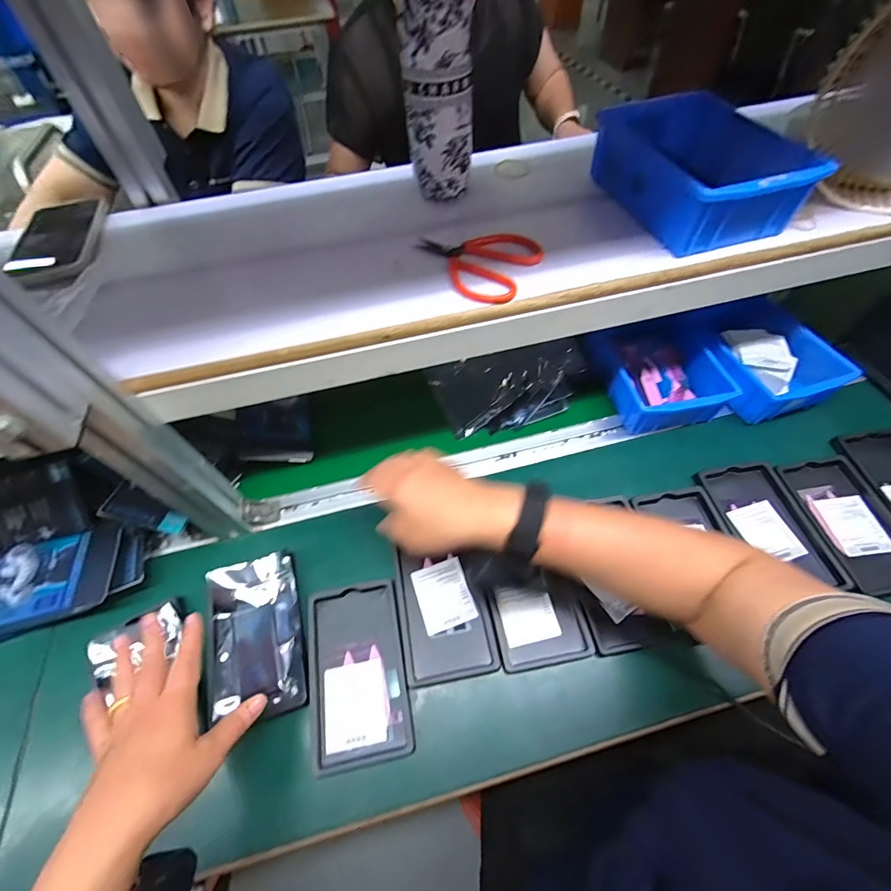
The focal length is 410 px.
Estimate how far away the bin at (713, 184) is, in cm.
41.8
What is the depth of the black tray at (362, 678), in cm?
41.3
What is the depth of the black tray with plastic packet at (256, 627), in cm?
43.2
